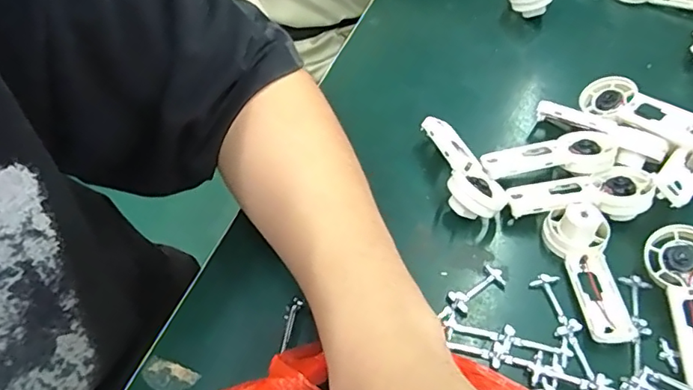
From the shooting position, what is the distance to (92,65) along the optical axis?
262 millimetres

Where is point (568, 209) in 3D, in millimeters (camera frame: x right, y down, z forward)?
(142, 9, 337)

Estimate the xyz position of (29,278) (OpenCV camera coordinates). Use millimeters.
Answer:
(-160, 42, 274)

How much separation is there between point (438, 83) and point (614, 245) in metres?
0.196

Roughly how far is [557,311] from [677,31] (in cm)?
36.0

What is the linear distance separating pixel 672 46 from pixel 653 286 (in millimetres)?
296

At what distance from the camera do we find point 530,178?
1.185ft

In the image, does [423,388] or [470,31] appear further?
[470,31]

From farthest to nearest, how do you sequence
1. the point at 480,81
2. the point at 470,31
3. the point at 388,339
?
the point at 470,31 → the point at 480,81 → the point at 388,339

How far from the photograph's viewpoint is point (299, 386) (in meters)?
0.232

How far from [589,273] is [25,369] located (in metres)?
0.332

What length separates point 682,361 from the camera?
290 mm

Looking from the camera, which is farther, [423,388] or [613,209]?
[613,209]

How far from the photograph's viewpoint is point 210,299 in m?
0.329

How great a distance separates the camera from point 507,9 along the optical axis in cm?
50.6

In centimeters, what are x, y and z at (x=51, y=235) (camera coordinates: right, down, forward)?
(-14.8, 2.0, 27.0)

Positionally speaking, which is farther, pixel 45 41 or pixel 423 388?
pixel 45 41

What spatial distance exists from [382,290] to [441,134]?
0.180 meters

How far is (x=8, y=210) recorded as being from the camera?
25.1cm

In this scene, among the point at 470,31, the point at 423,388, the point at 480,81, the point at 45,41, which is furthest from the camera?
the point at 470,31

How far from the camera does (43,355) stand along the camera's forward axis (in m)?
0.298

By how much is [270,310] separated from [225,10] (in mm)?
179

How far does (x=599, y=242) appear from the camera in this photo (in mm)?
336
